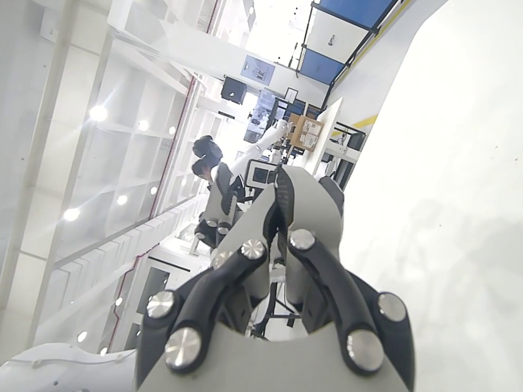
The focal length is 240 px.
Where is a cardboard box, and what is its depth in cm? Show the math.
Pixel: (305, 133)
Edges: (297, 147), (307, 117)
Span in pixels = sqrt((307 - 297)^2 + (147 - 117)^2) = 32 px
Real span: about 23.1 cm
Depth = focal length * real span / span in pixels = 240 * 23.1 / 32 = 173.2 cm
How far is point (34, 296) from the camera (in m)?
2.734
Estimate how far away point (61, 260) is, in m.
3.424
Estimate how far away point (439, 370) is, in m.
0.204
